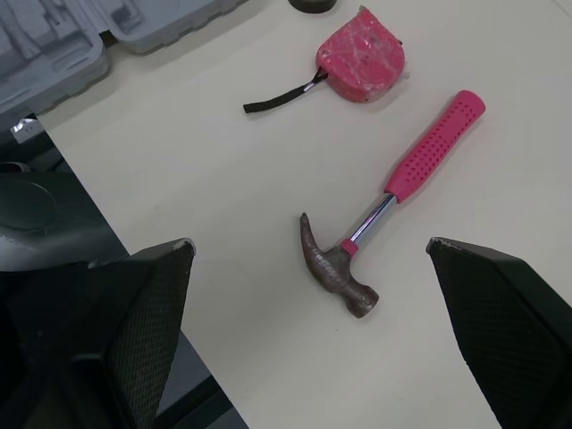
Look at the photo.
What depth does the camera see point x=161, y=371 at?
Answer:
Maybe 0.076 m.
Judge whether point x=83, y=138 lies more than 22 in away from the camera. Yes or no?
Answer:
No
